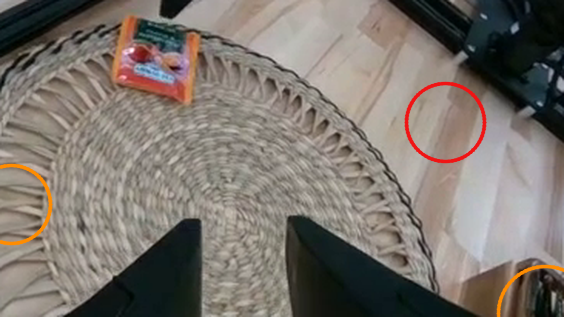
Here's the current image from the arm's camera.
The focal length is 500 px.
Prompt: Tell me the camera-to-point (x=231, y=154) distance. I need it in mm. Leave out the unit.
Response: 386

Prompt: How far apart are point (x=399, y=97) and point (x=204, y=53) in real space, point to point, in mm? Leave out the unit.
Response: 233

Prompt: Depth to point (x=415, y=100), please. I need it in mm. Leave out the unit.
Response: 576

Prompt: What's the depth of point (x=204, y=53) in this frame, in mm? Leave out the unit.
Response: 436

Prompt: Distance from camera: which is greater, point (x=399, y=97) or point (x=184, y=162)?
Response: point (x=399, y=97)

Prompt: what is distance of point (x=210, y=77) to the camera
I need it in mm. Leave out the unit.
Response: 422

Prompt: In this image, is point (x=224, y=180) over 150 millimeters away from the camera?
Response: Yes.

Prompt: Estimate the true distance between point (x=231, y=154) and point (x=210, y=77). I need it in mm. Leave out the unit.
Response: 78

